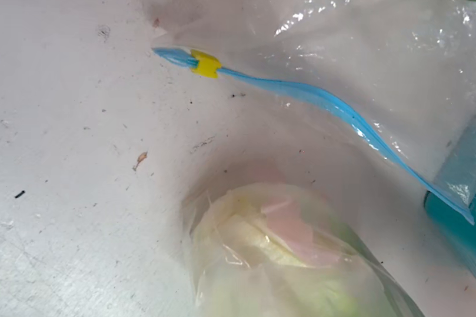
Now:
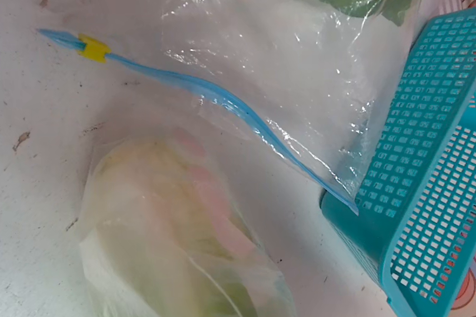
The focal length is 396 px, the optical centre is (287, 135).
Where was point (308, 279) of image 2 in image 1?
[409, 280]
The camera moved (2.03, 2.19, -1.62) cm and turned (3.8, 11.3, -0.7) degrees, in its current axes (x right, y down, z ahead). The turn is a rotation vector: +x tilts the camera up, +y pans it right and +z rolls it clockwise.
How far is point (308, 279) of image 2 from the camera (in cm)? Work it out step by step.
Same point in image 1: (409, 280)
Lens distortion: small, but non-square pixels can throw off triangulation
Estimated depth ≈ 43.8 cm
